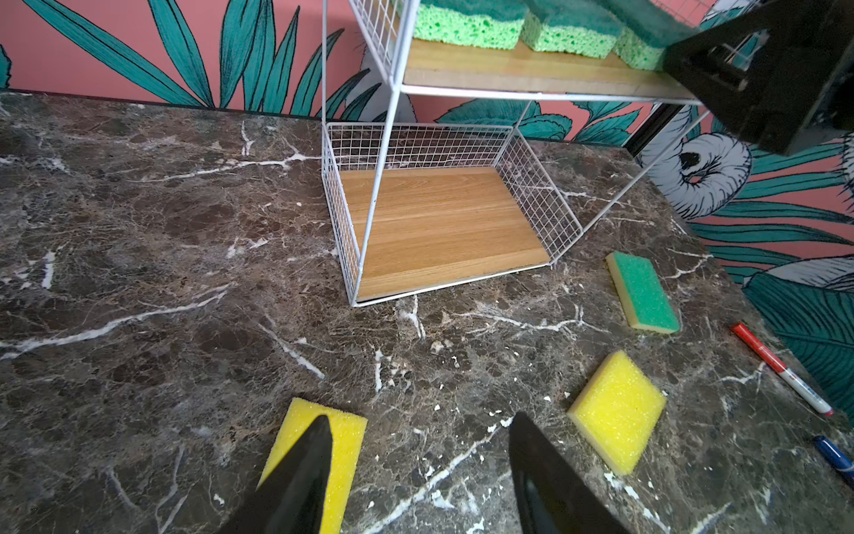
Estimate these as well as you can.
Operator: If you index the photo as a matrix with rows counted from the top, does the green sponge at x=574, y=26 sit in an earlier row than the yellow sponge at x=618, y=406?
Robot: yes
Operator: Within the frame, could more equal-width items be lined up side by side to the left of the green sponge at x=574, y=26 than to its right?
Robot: yes
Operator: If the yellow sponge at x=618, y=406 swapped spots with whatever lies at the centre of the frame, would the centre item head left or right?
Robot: right
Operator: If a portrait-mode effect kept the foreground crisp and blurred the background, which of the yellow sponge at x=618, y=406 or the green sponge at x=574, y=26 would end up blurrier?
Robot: the yellow sponge
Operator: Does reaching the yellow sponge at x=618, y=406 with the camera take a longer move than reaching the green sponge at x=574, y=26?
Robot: yes
